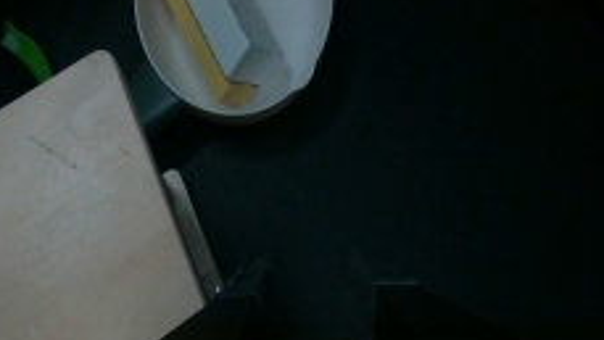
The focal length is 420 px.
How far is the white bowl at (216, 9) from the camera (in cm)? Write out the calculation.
Real span ≈ 10.5 cm
Edges: (135, 9), (331, 9)
Apparent span = 331 - 135 = 196 px
Depth = focal length * real span / apparent span = 420 * 10.5 / 196 = 22.5 cm
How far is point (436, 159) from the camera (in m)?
0.244
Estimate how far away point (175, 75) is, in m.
0.228
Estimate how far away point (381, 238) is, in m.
0.237
